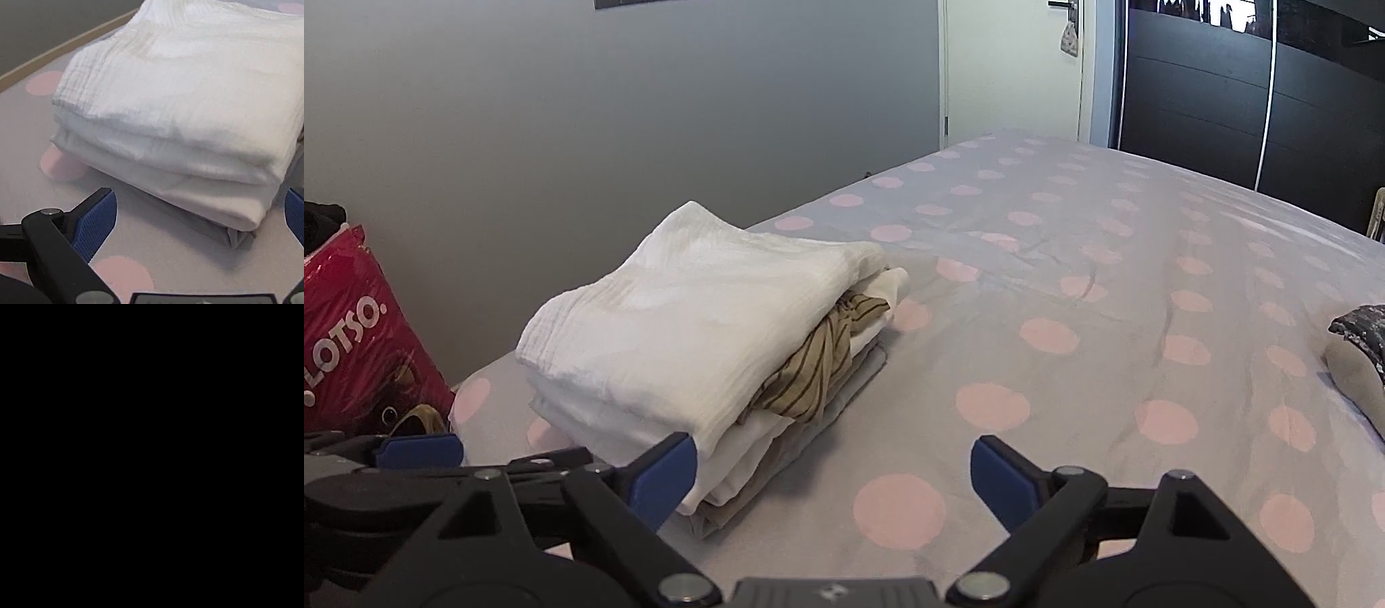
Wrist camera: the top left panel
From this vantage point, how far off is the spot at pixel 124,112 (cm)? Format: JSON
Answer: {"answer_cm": 29.9}
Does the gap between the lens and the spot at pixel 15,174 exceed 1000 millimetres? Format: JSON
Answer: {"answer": false}
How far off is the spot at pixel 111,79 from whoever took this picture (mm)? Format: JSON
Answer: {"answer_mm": 323}
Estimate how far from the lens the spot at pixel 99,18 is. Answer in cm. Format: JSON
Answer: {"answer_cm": 164.5}
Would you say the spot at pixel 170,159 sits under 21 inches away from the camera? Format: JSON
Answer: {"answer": true}
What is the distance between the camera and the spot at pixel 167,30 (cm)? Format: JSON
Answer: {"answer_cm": 38.6}
